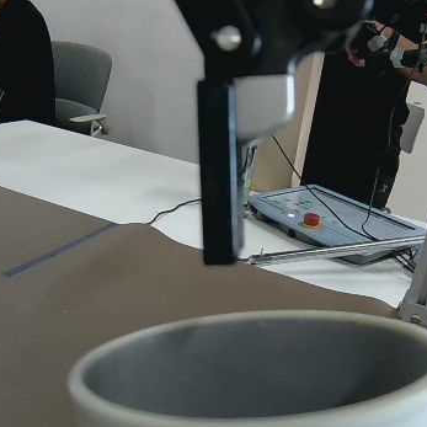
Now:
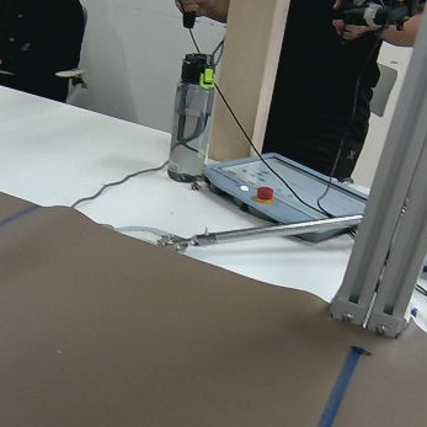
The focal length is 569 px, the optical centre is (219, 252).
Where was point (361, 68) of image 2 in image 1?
[393, 105]
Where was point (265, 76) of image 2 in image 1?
[306, 112]
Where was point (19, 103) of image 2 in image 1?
[68, 141]
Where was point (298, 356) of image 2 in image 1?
hidden
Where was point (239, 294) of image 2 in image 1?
[311, 300]
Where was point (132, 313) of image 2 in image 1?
[218, 313]
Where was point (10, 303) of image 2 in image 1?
[109, 303]
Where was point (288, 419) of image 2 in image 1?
hidden
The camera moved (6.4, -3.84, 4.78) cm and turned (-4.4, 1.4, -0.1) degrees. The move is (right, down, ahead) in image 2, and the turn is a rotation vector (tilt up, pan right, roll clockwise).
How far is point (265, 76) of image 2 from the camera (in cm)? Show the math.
Match in image 1: (306, 112)
Lens distortion: small
Without the rotation = (306, 112) rotated by (4.4, -1.4, 0.1) degrees = (294, 65)
Parallax in x = 294 - 265 = 29 px
Pixels from centre = 294 - 219 = 75 px
Depth = (focal length * move right - pixels from centre * move ahead) / parallax = (569 * 6.4 - 75 * 4.78) / 29 = (3641.6 - 358.5) / 29 = 3283.1 / 29 = 113.2 cm
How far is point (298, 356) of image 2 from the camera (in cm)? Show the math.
Match in image 1: hidden, so can't triangulate
Depth by eye ~ 49.0 cm
